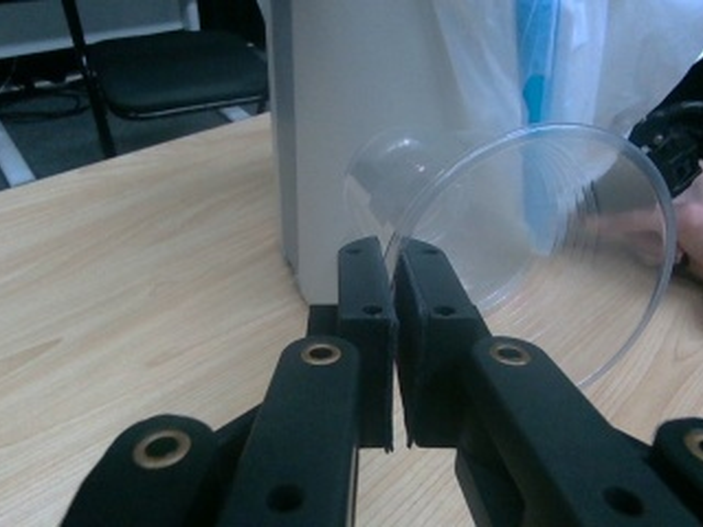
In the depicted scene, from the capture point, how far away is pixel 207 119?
1720 millimetres

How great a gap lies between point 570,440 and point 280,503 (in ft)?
0.111

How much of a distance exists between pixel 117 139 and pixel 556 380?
1.775 m

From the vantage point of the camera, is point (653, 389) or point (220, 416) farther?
point (653, 389)

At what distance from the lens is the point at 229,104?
1.044 metres

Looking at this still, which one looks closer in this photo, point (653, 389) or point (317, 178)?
point (317, 178)

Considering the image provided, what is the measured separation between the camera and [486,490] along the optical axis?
6.9 centimetres

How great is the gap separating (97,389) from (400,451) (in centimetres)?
18.5

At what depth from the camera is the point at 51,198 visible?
16.32 inches

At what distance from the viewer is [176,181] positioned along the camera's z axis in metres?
0.450

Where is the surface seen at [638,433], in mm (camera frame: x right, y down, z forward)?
(176, 104, 293)

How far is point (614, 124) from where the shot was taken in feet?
0.831

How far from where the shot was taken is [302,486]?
5.0cm

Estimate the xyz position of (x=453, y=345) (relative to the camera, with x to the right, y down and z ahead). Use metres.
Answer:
(0.017, 0.014, 0.079)

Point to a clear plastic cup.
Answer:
(537, 240)

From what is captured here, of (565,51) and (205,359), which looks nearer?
(565,51)

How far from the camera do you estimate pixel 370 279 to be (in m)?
0.093

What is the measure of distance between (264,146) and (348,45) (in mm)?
327
